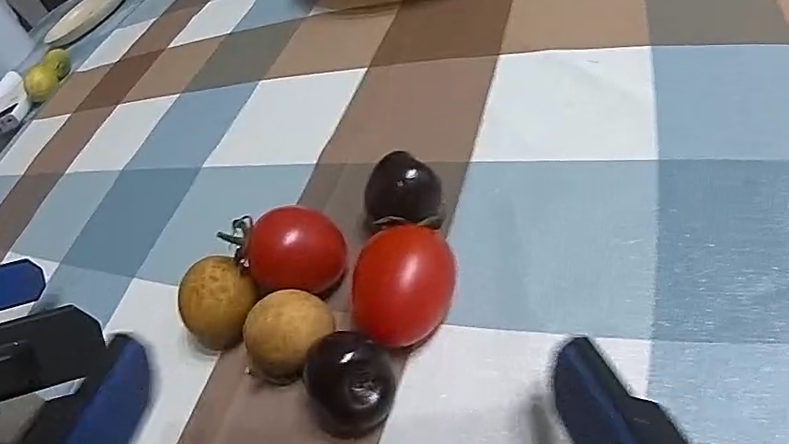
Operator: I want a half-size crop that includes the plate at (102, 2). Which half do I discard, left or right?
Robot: Right
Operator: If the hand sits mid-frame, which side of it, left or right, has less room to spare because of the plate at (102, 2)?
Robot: Left
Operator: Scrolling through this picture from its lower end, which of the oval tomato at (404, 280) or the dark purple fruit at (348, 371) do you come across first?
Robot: The dark purple fruit
